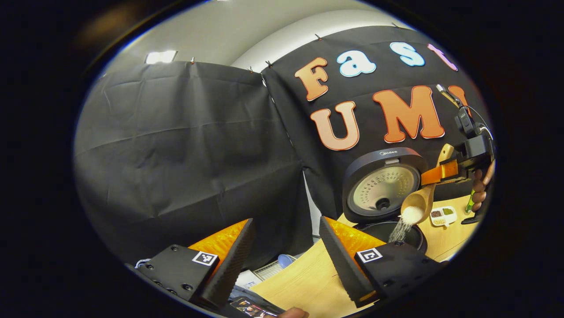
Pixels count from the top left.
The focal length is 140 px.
<question>Tell me the distance from the camera to the surface at (238, 81). Answer in a sentence.</question>
<answer>It's 820mm away.</answer>
<question>The surface at (237, 169) further away than the surface at (284, 81)? True or false?</question>
<answer>False</answer>
<question>How far away from the viewer does the surface at (308, 145) sit? Tell me briefly.</question>
<answer>1022mm from the camera.</answer>
<question>Which is farther from the spot the photo was taken from, the surface at (329, 92) or the surface at (208, 127)? Answer in a sentence.</question>
<answer>The farther one is the surface at (329, 92).</answer>
<question>Guess how far the surface at (357, 155) is from the lens. Tell me briefly.</question>
<answer>About 745mm.</answer>
